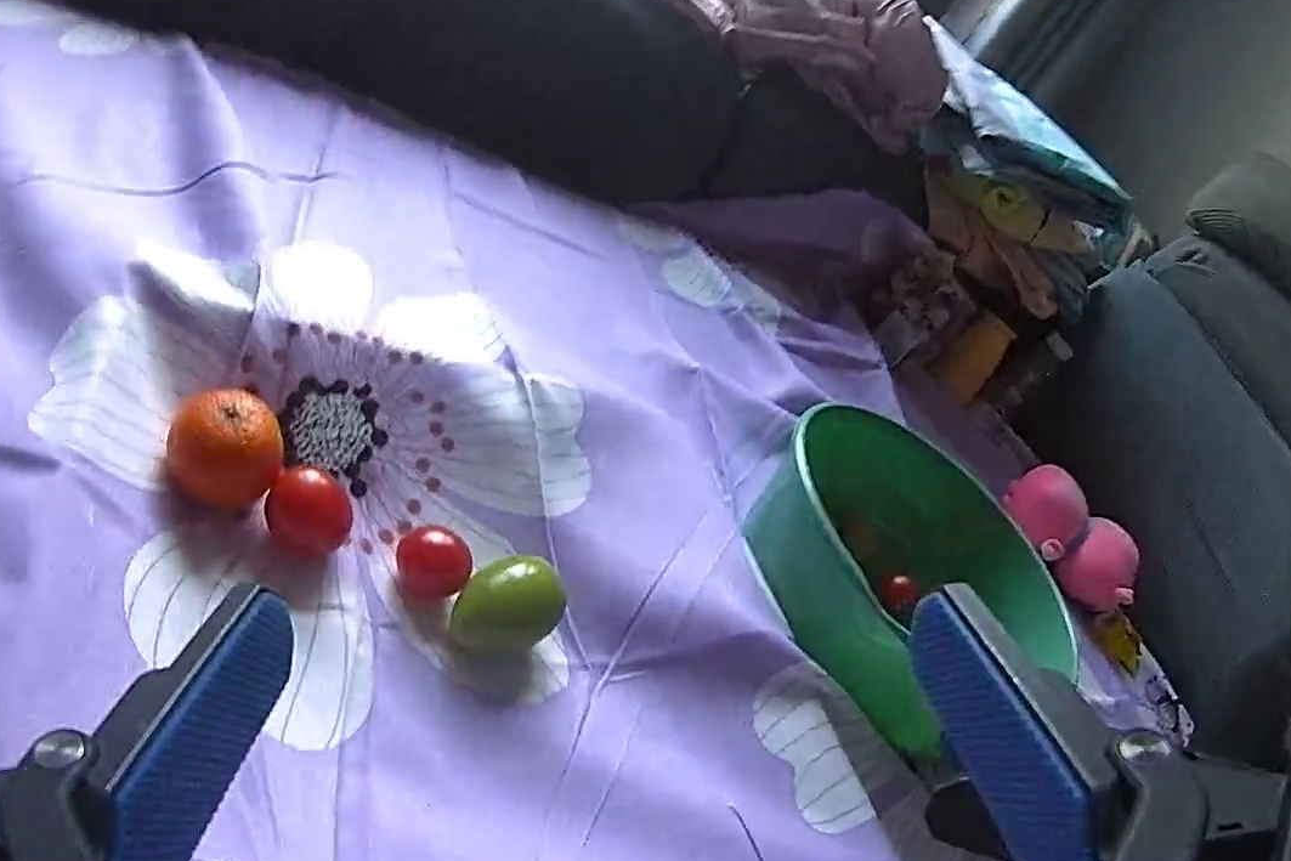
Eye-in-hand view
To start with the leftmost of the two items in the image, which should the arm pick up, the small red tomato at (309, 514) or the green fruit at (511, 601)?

The small red tomato

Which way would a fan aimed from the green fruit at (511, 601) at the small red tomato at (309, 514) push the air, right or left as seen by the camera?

Left

